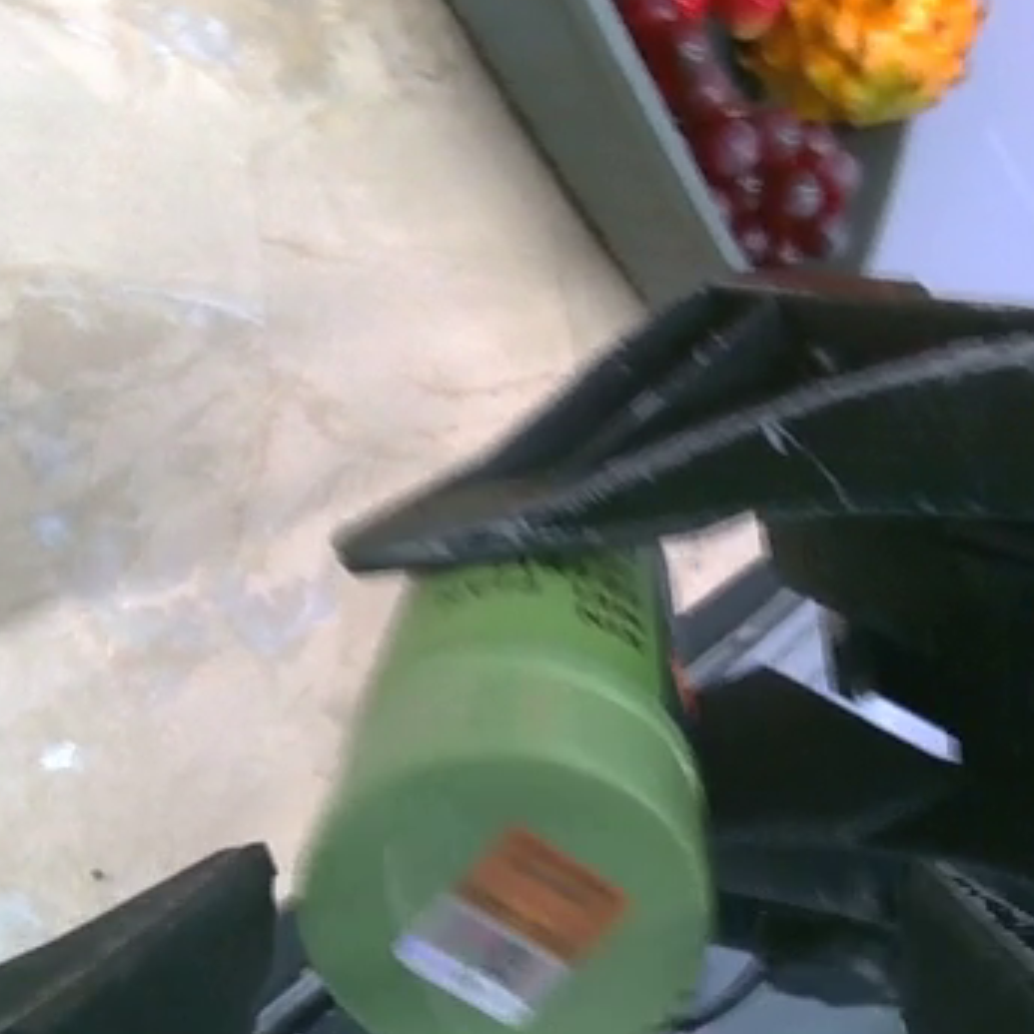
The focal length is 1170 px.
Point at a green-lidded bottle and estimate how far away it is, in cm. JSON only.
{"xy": [508, 909], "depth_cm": 13.9}
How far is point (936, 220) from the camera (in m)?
0.622
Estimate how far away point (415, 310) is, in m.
0.362
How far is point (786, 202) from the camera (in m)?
0.434
